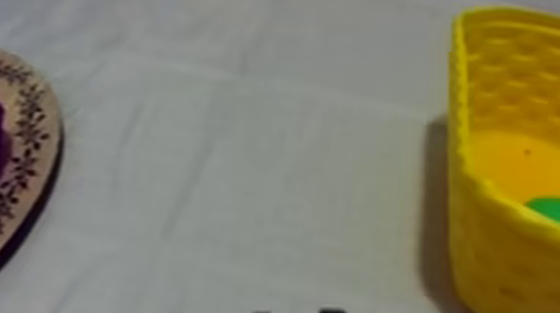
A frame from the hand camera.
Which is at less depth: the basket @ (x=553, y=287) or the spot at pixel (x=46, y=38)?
the basket @ (x=553, y=287)
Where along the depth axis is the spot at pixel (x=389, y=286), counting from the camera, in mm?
about 322 millimetres
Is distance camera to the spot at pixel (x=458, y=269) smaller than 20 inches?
yes
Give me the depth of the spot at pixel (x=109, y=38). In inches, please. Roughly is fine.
about 19 inches
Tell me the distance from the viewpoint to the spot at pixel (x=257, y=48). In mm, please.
about 489 millimetres
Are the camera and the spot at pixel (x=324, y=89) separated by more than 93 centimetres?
no
